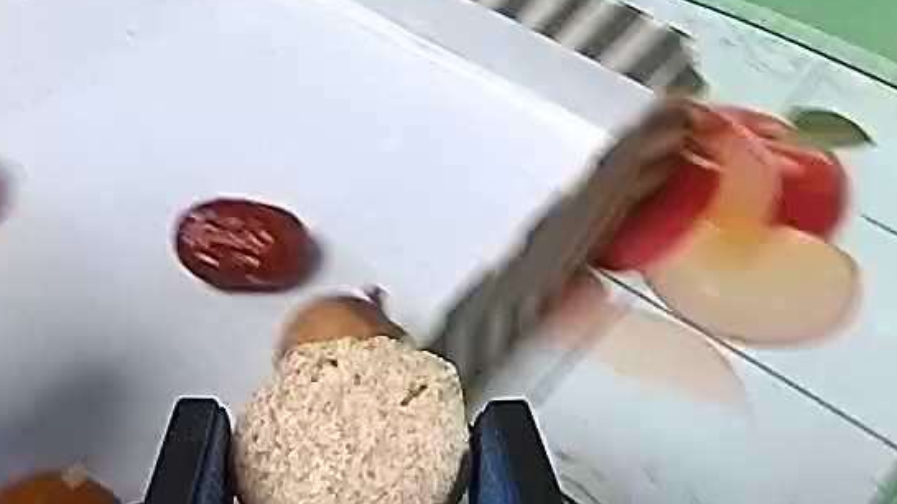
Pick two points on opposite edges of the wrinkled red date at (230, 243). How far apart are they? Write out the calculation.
True size ~ 3.0 cm
Endpoints: (173, 241), (313, 247)
Size in the image = sqrt((313 - 173)**2 + (247 - 241)**2) = 140 px
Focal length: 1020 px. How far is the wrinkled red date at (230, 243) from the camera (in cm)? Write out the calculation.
Depth = focal length * true size / size in the image = 1020 * 3.0 / 140 = 21.9 cm
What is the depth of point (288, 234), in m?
0.212
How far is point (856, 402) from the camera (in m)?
0.176
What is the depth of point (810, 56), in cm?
24.7
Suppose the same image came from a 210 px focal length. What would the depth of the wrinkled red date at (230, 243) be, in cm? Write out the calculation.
Depth = focal length * true size / size in the image = 210 * 3.0 / 140 = 4.5 cm
